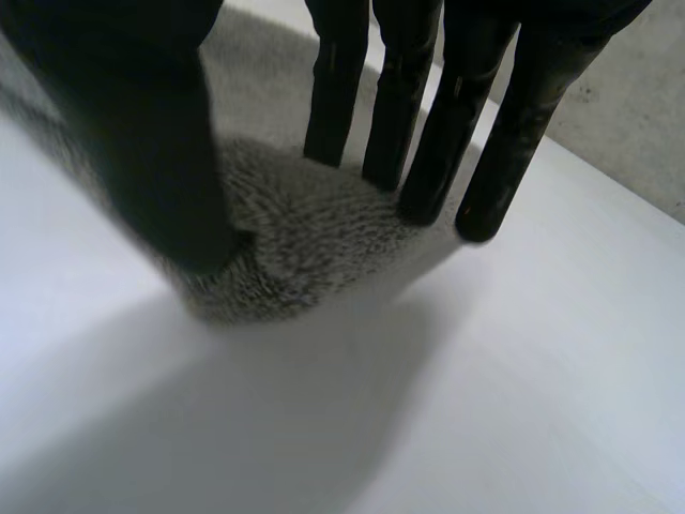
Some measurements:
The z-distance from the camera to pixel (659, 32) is 52.3 centimetres.
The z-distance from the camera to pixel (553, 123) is 61.9 centimetres.
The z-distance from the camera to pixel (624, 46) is 54.7 centimetres.
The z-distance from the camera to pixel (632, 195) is 56.5 centimetres.
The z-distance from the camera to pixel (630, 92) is 55.7 centimetres.
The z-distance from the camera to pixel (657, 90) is 54.0 centimetres.
